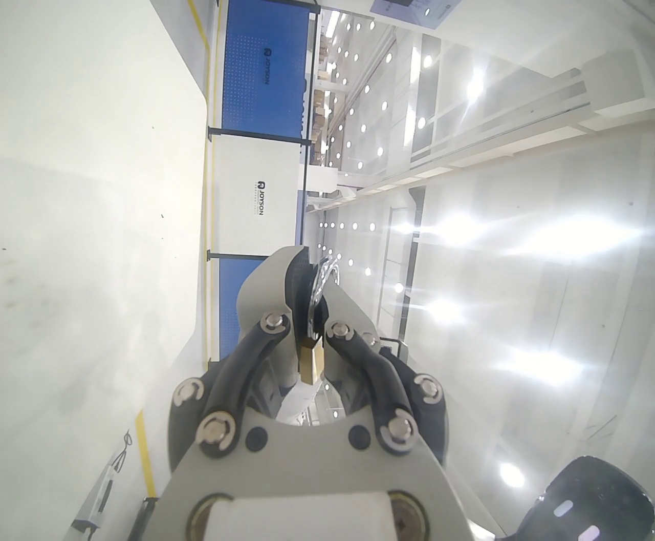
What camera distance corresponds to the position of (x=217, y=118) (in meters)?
2.79

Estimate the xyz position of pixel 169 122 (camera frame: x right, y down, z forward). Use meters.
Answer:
(-0.251, -0.250, 0.399)

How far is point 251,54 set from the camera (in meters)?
2.70

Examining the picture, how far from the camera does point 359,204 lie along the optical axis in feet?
26.74

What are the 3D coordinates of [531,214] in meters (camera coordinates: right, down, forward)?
(3.388, -0.884, 3.720)

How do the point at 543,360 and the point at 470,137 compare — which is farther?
the point at 470,137

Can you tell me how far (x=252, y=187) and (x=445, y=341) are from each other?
4534 millimetres

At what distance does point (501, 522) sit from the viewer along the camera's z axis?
3.49 metres

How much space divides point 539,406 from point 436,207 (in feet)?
13.36

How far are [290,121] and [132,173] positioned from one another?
3.10 m

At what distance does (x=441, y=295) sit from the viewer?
5070mm

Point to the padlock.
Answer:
(311, 361)

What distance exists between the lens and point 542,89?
3.42 metres

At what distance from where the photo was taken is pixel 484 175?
451.7cm

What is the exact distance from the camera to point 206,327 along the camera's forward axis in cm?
326.3

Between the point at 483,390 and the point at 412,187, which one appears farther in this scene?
the point at 412,187

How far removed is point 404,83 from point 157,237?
7060mm

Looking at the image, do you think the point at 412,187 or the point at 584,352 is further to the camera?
the point at 412,187
